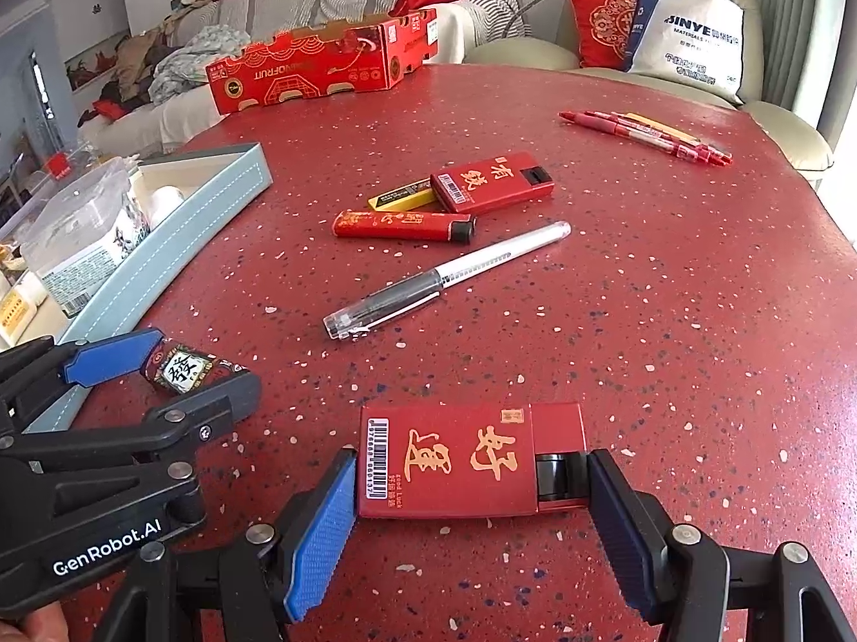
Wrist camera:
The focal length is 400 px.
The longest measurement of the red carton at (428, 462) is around 65 mm.
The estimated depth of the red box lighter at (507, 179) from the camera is 216 mm.
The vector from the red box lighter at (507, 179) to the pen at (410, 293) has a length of 103 mm.
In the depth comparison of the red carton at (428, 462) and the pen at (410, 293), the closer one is the red carton.
